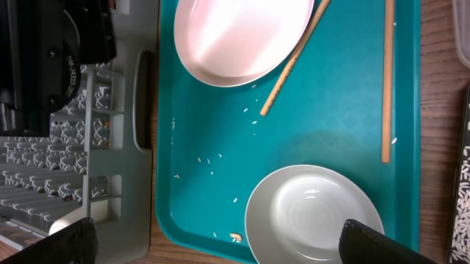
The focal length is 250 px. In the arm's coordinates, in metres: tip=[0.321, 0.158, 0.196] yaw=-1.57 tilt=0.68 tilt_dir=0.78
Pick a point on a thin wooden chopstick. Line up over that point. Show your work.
Thin wooden chopstick: at (270, 102)
Where the gripper would land: (310, 180)
Offset right in the image ≈ -0.044 m
Offset up in the image ≈ 0.085 m
Image right, in the arm's axes = (cos(yaw), sin(yaw)) = (cos(-1.57), sin(-1.57)) = (0.001, -1.000)
Image up, in the arm's axes = (-sin(yaw), cos(yaw)) = (1.000, 0.001)
Move = offset right × image right + offset up × image up = -0.044 × (0.001, -1.000) + 0.085 × (1.000, 0.001) = (0.085, 0.044) m
Target = tip + move = (0.321, 0.158) + (0.085, 0.044) = (0.406, 0.202) m
Length of the move = √(0.085² + 0.044²) = 0.096 m
Lined up to begin with (within 0.02 m)? 0.096 ≥ 0.02, so no
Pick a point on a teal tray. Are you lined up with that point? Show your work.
Teal tray: at (319, 128)
Where the gripper would land: (310, 180)
Offset right in the image ≈ 0.008 m
Offset up in the image ≈ 0.054 m
Image right, in the arm's axes = (cos(yaw), sin(yaw)) = (cos(-1.57), sin(-1.57)) = (0.001, -1.000)
Image up, in the arm's axes = (-sin(yaw), cos(yaw)) = (1.000, 0.001)
Move = offset right × image right + offset up × image up = 0.008 × (0.001, -1.000) + 0.054 × (1.000, 0.001) = (0.054, -0.008) m
Target = tip + move = (0.321, 0.158) + (0.054, -0.008) = (0.375, 0.150) m
Length of the move = √(0.054² + (-0.008)²) = 0.055 m
Lined up (within 0.02 m)? 0.055 ≥ 0.02, so no
